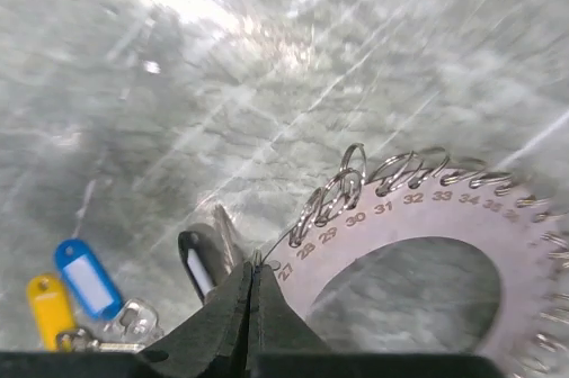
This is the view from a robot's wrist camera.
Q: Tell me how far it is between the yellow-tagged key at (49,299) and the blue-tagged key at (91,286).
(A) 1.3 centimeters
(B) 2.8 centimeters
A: (B) 2.8 centimeters
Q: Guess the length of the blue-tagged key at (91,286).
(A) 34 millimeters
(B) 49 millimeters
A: (B) 49 millimeters
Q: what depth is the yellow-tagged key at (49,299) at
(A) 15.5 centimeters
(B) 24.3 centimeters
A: (B) 24.3 centimeters
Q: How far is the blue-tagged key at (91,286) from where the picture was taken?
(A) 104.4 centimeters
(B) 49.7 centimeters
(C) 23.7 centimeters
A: (C) 23.7 centimeters
